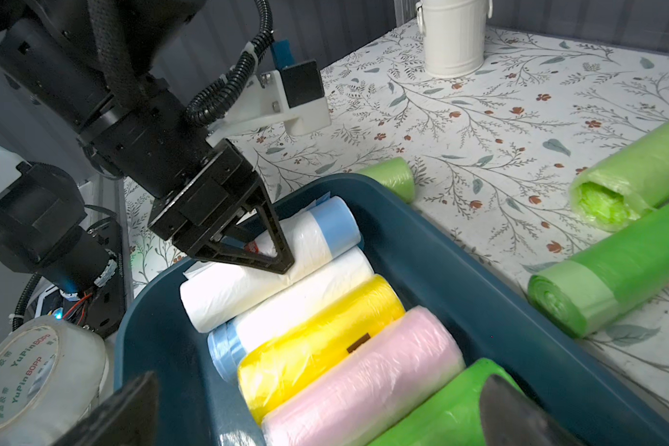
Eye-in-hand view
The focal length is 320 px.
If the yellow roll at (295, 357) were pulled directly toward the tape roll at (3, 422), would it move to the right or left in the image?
Left.
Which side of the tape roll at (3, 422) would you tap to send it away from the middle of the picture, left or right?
Right.
